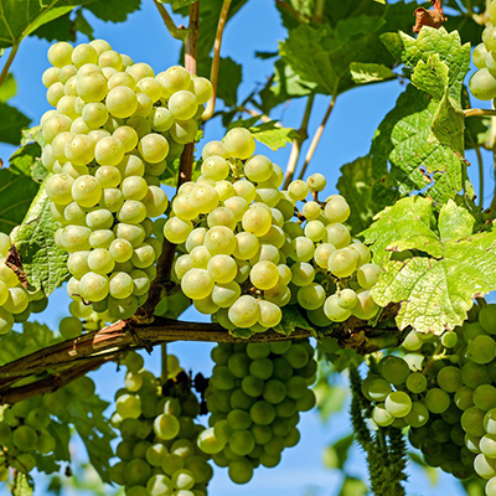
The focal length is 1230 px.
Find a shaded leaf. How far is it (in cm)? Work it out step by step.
Position in the image: (41, 246)
Endpoints: (39, 190), (47, 294)
Apparent span = √((47 - 39)² + (294 - 190)²) = 104 px
Real span ≈ 7.4 cm
Distance = focal length · real span / apparent span = 1230 · 7.4 / 104 = 87.5 cm
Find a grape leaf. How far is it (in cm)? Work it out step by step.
Position in the image: (425, 118)
Endpoints: (418, 190), (432, 29)
Apparent span = √((432 - 418)² + (190 - 29)²) = 162 px
Real span ≈ 11.6 cm
Distance = focal length · real span / apparent span = 1230 · 11.6 / 162 = 88.1 cm
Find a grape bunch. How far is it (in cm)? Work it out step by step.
Position in the image: (113, 164)
Endpoints: (106, 310), (118, 55)
Apparent span = √((118 - 106)² + (310 - 55)²) = 255 px
Real span ≈ 17.3 cm
Distance = focal length · real span / apparent span = 1230 · 17.3 / 255 = 83.4 cm
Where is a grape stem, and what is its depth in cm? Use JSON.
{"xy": [94, 357], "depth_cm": 91.9}
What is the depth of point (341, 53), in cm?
107.9
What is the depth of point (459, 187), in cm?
86.7
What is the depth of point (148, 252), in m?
0.818
